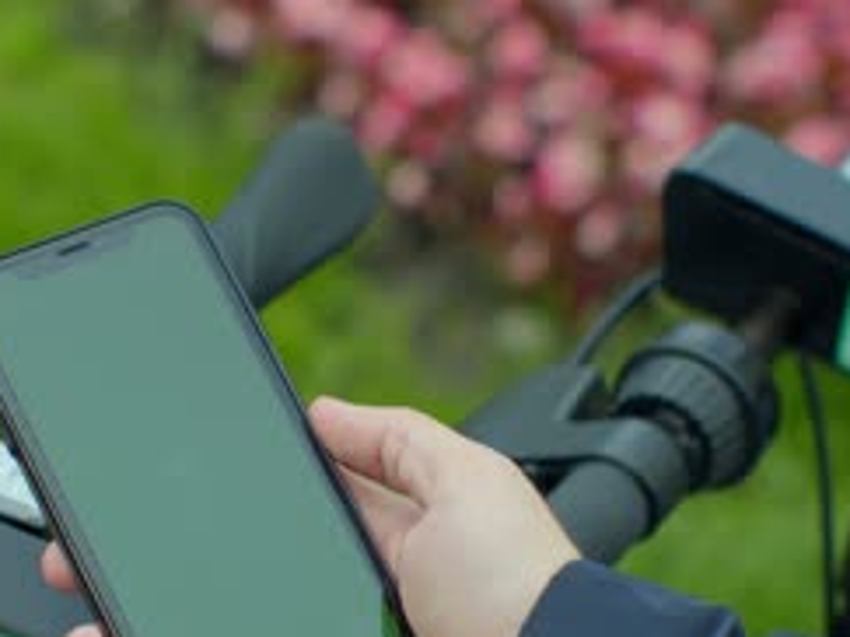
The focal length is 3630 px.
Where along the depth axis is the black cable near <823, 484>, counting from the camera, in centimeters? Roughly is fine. 125
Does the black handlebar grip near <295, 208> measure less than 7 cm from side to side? yes
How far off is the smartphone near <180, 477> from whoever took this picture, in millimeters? 1078
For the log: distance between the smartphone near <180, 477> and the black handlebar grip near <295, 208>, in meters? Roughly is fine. 0.10
